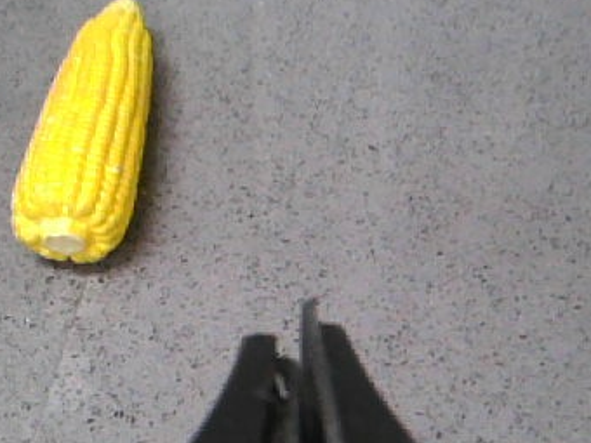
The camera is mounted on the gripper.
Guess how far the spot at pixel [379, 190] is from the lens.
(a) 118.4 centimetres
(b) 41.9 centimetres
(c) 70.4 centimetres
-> b
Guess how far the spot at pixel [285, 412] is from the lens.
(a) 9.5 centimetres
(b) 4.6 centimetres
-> a
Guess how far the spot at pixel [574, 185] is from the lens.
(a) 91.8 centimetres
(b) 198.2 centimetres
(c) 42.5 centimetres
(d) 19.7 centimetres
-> c
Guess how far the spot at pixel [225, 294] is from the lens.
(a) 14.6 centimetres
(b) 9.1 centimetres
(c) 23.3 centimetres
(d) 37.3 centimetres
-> d
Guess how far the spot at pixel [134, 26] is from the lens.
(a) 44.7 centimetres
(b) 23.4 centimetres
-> a
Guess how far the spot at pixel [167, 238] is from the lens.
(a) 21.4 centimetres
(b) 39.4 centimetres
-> b
